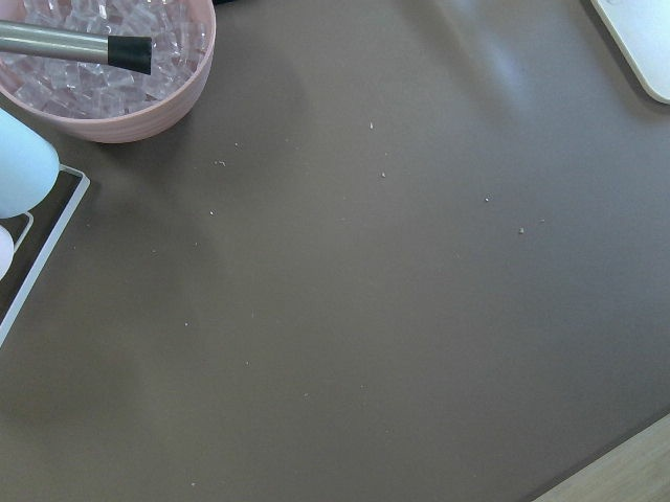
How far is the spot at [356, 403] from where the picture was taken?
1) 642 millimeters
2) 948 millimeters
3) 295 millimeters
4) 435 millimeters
4)

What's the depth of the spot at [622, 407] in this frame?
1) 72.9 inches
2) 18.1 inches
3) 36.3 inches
2)

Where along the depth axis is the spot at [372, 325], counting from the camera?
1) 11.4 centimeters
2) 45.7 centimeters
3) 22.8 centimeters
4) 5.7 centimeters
2)

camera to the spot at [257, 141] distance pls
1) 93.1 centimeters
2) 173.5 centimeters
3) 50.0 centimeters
3)

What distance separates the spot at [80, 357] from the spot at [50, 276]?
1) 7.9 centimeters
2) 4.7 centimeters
1)

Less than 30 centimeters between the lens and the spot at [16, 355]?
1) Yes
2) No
2)

